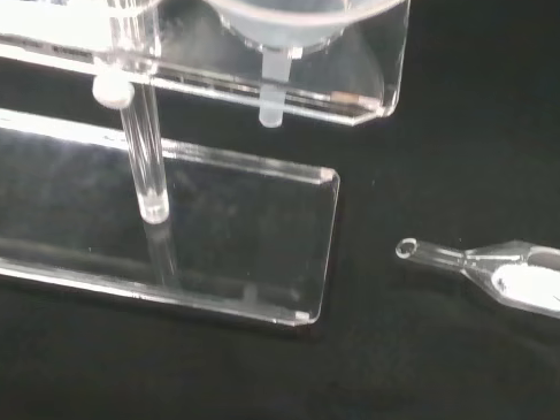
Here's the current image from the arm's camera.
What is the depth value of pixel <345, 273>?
approximately 38.5 cm
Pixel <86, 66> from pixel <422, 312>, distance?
approximately 22.7 cm
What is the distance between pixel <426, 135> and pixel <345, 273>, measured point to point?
approximately 10.9 cm
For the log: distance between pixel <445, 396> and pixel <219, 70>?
approximately 21.7 cm
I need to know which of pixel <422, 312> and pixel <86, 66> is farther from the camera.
pixel <422, 312>
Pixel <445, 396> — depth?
approximately 35.7 cm
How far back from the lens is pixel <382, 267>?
approximately 38.9 cm
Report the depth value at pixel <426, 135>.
approximately 43.5 cm
